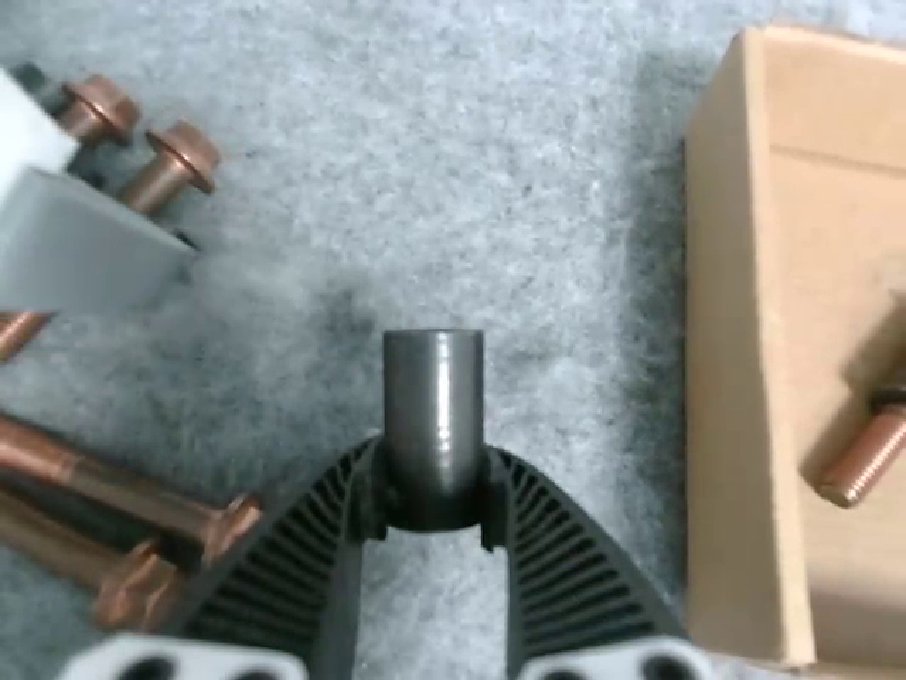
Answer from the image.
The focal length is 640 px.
For the sleeve, the width is 18 mm.
The longest measurement of the sleeve is around 37 mm.
